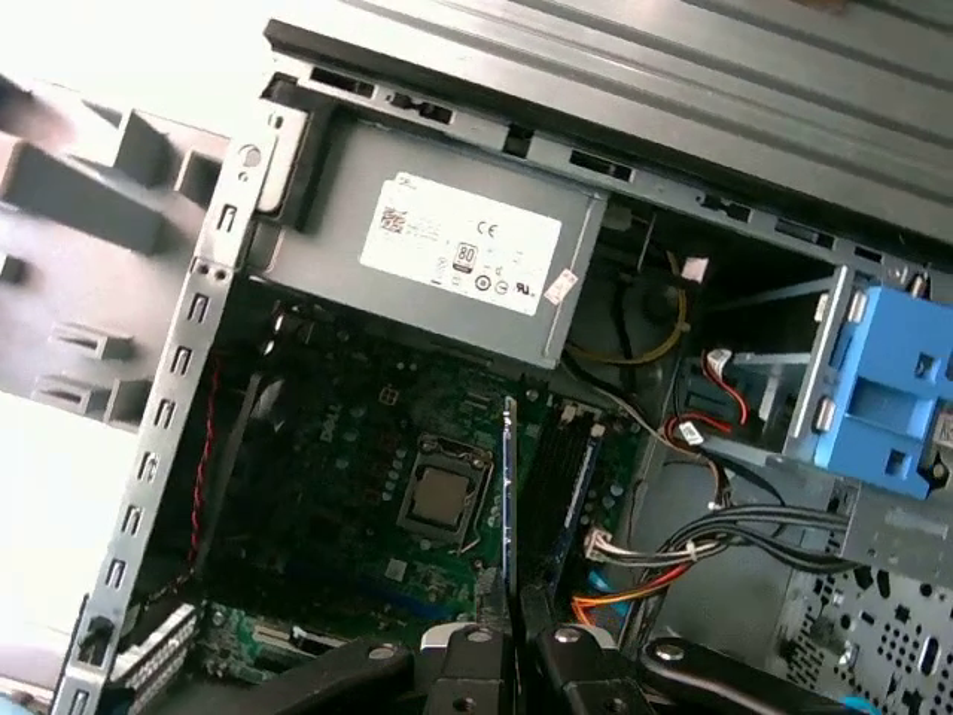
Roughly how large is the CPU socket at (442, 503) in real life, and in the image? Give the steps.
True size ≈ 6.4 cm
Edges: (433, 538), (459, 443)
Apparent size = √((459 − 433)² + (538 − 443)²) = 98 px
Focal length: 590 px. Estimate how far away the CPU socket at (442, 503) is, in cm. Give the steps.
Distance from the camera = focal length × true size / apparent size = 590 × 6.4 / 98 = 38.5 cm
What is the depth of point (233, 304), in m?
0.25
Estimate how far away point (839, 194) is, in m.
0.24
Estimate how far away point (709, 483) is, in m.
0.41
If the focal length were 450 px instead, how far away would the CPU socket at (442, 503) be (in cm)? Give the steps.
Distance from the camera = focal length × true size / apparent size = 450 × 6.4 / 98 = 29.4 cm
